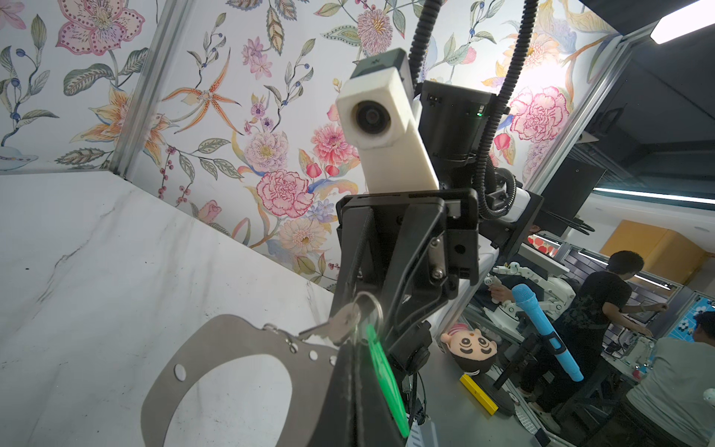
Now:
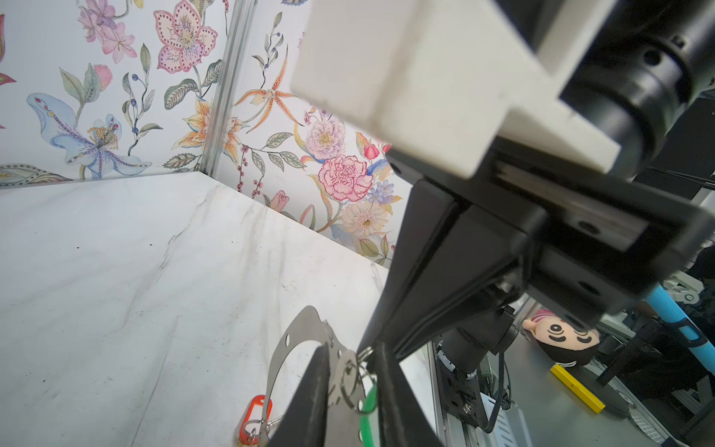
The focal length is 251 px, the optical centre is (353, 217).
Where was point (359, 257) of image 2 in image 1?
[295, 276]
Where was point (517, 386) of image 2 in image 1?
[432, 399]
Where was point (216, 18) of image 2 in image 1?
[144, 2]
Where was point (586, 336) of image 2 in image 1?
[487, 347]
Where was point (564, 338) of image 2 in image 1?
[471, 350]
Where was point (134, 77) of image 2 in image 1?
[19, 52]
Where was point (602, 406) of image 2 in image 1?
[496, 408]
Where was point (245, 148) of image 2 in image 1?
[171, 149]
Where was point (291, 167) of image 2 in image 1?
[225, 176]
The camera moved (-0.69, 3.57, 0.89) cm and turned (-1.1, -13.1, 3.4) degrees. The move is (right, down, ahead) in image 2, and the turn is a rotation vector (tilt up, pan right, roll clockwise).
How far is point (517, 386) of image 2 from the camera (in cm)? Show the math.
In image 1: (432, 399)
Lens distortion: small, but non-square pixels can throw off triangulation
Estimated depth ≈ 46.8 cm
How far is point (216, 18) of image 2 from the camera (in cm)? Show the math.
In image 1: (144, 2)
Lens distortion: small, but non-square pixels can throw off triangulation
Estimated depth ≈ 63.5 cm
